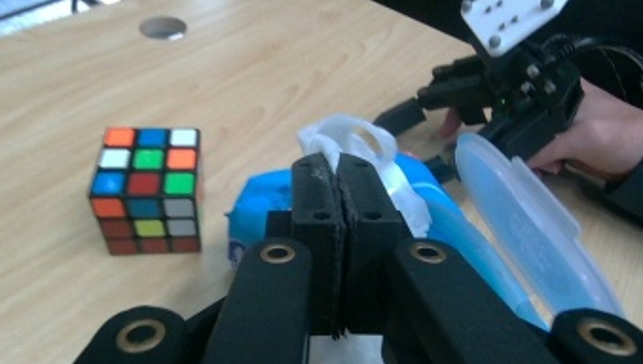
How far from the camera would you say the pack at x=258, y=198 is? ~0.211 m
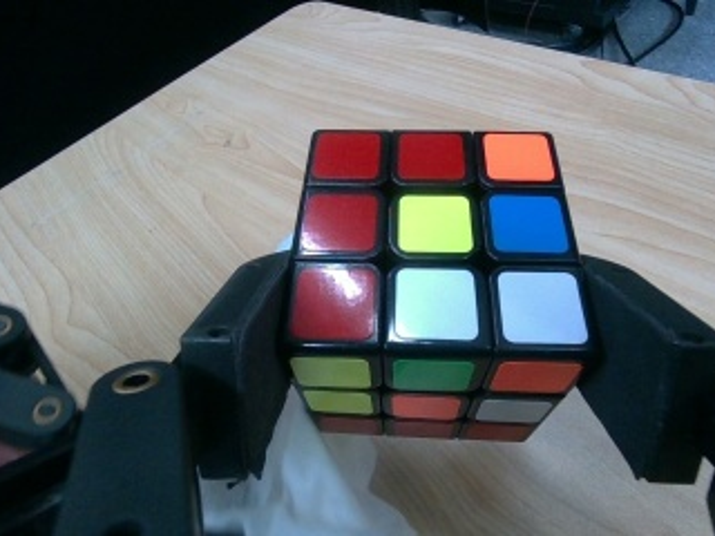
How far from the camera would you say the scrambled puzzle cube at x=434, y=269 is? ~0.080 m
